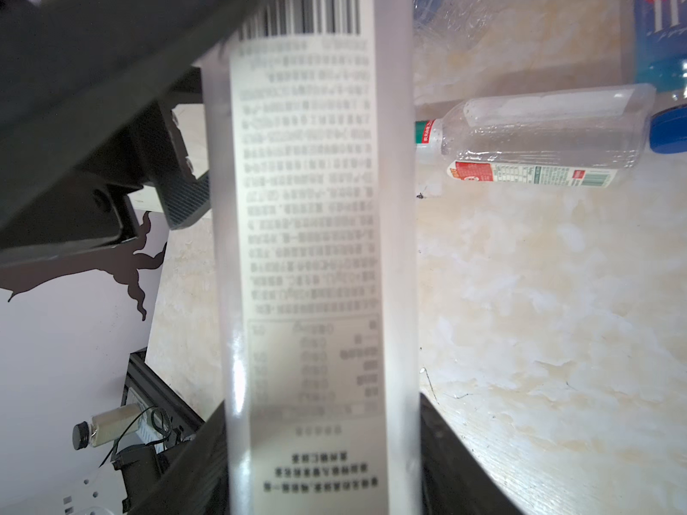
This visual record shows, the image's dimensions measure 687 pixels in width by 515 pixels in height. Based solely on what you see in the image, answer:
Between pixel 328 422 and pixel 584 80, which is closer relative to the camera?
pixel 328 422

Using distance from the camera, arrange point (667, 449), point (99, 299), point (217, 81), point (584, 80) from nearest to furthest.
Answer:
point (217, 81) → point (667, 449) → point (584, 80) → point (99, 299)

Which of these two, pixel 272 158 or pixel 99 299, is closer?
pixel 272 158

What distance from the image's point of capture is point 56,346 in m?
0.543

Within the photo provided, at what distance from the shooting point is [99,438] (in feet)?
1.776

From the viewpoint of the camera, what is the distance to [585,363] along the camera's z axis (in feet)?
0.851

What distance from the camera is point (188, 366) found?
54.4 cm

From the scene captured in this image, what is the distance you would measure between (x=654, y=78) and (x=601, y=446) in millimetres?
281

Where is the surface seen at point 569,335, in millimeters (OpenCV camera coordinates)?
(194, 62, 265)

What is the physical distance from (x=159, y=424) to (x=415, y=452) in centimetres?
67.7

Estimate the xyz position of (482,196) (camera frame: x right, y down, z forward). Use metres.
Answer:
(0.142, -0.060, 0.305)

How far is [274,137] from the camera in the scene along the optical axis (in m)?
0.061

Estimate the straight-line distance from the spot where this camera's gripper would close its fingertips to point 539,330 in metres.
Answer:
0.257

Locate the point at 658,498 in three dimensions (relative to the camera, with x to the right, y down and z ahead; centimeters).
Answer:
(23.0, 16.5, 23.7)

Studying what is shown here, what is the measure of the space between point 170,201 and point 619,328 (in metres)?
0.332

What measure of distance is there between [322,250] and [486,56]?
35.4 cm

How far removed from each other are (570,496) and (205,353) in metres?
0.512

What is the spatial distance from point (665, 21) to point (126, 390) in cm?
96.9

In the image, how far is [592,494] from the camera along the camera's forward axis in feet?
0.833

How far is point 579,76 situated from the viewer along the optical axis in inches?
10.66

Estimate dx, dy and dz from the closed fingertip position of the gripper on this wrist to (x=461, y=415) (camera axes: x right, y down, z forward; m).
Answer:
(0.124, 0.101, 0.208)

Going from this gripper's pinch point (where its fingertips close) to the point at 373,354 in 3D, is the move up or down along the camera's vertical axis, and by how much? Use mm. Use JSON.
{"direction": "up", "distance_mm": 25}

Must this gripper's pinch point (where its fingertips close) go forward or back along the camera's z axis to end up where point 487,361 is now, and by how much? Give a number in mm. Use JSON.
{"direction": "forward", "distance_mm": 199}

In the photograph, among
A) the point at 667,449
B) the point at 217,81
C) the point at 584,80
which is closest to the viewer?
the point at 217,81

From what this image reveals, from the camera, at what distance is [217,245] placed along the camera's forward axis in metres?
0.067

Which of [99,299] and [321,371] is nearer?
[321,371]

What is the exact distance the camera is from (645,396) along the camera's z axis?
9.51 inches
